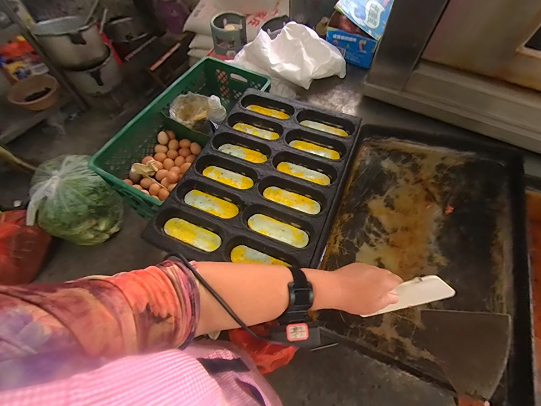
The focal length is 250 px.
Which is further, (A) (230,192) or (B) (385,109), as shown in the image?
(B) (385,109)

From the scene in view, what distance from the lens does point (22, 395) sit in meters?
0.14

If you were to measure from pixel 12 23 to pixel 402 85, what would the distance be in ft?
5.71

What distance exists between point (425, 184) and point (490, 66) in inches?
15.74

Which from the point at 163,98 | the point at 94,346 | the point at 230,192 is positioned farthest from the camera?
the point at 163,98

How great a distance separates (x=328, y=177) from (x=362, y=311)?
0.43m

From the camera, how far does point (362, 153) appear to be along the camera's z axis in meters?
0.76

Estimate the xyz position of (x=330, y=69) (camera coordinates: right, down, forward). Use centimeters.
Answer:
(22.4, -50.1, 95.1)

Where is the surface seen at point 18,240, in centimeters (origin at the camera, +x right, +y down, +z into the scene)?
(-123.0, 18.3, 124.3)

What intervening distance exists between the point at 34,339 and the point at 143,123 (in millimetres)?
863

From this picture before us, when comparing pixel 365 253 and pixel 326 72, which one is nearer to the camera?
pixel 365 253

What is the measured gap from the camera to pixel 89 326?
201 mm

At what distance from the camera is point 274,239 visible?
24.28 inches

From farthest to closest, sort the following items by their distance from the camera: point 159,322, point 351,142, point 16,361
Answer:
point 351,142 > point 159,322 > point 16,361

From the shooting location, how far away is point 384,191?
69.6cm

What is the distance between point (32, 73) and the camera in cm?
151.3

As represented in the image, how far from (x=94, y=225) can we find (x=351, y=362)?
1418 mm

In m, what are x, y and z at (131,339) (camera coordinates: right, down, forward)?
(-0.122, 0.120, 0.224)

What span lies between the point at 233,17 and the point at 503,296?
5.174 feet

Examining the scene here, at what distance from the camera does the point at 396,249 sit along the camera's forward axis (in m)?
0.61

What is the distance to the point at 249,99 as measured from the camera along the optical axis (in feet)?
2.90

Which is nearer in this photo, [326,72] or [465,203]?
[465,203]

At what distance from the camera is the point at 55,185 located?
1188mm
